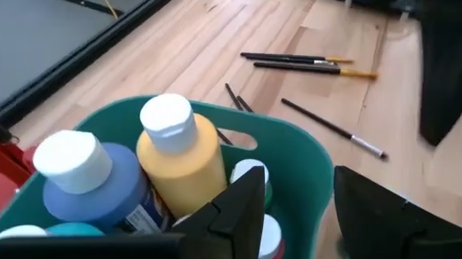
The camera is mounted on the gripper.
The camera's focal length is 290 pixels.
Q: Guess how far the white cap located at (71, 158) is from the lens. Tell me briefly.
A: The z-distance from the camera to the white cap located at (71, 158) is 0.135 meters.
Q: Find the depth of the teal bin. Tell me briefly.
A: Looking through the camera, the teal bin is about 0.223 meters away.
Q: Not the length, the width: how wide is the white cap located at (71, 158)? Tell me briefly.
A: The width of the white cap located at (71, 158) is 0.033 meters.
